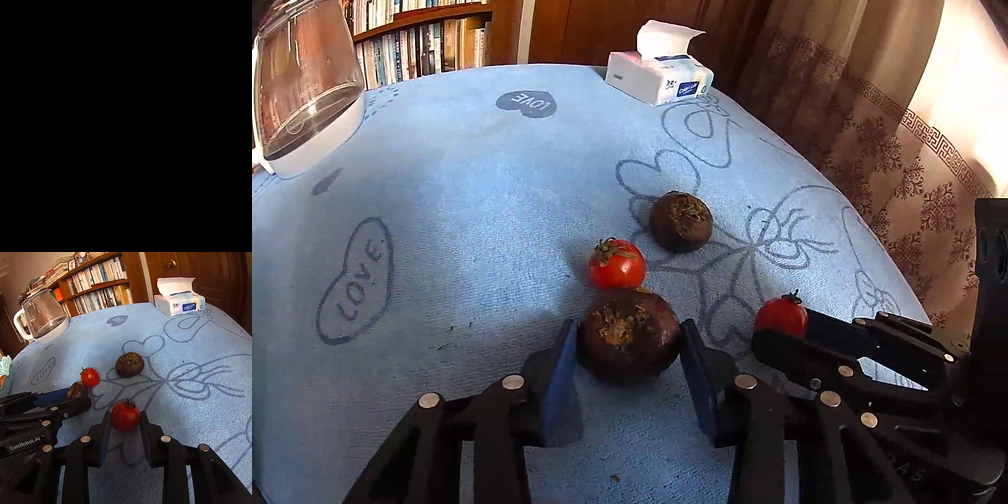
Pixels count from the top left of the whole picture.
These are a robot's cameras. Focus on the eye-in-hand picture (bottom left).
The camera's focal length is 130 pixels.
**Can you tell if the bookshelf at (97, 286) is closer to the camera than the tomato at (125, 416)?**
No

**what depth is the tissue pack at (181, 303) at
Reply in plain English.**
The tissue pack at (181, 303) sits 10.4 inches from the camera.

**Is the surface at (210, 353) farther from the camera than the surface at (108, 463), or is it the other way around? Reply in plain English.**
In this photo, of the surface at (210, 353) and the surface at (108, 463), the more distant one is the surface at (210, 353).

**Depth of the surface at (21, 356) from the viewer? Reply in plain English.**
The z-distance from the camera to the surface at (21, 356) is 14.3 inches.

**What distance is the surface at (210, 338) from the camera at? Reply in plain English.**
Measured from the camera, the surface at (210, 338) is 7.8 inches away.

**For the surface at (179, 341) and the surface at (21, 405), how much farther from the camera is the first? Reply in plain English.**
The depth gap between the surface at (21, 405) and the farther surface at (179, 341) is 3.5 inches.

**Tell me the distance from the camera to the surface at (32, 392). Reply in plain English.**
Relative to the camera, the surface at (32, 392) sits at a depth of 8.2 inches.

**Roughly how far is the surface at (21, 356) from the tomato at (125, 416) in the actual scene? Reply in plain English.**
The vector from the surface at (21, 356) to the tomato at (125, 416) has a length of 19.2 inches.

